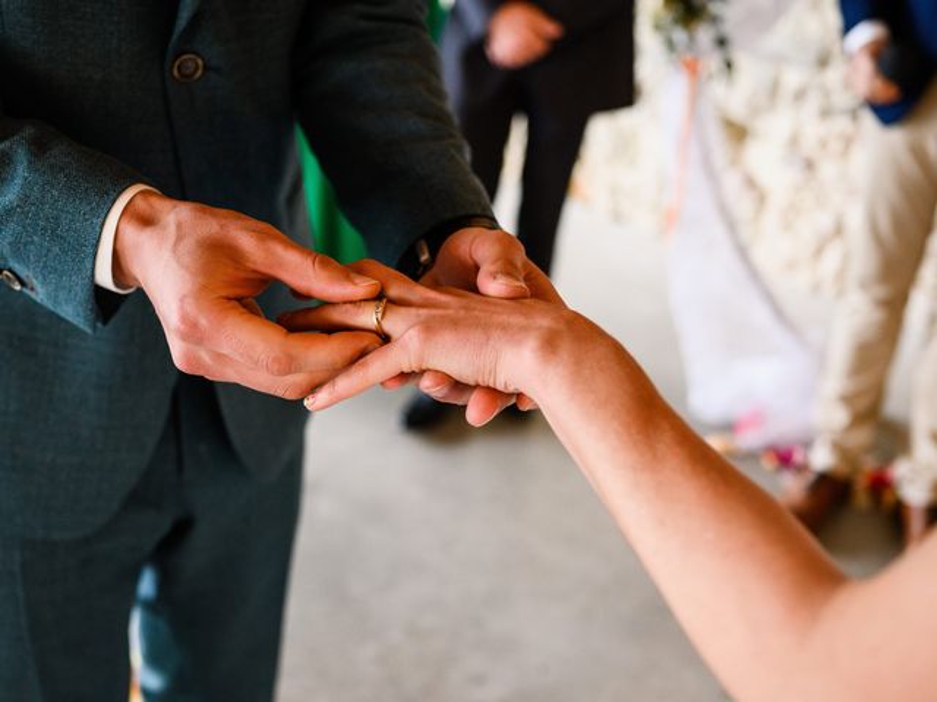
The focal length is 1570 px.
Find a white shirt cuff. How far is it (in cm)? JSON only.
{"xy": [109, 242], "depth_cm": 106.5}
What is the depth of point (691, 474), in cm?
97.8
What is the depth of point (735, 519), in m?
0.96
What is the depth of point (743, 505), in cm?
96.6
